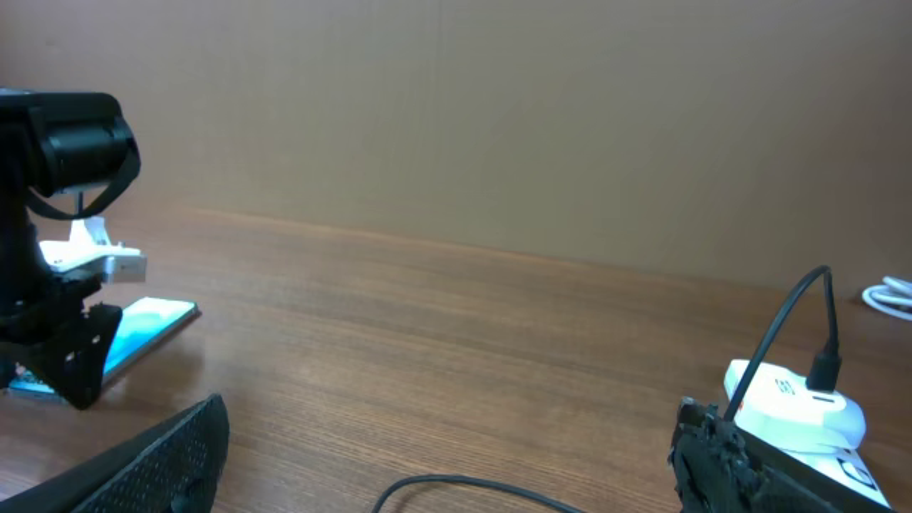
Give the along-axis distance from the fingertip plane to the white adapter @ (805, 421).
14.8 cm
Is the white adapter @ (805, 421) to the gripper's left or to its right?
right
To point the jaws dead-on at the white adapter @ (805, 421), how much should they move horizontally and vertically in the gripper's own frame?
22.1 cm right and 14.2 cm down
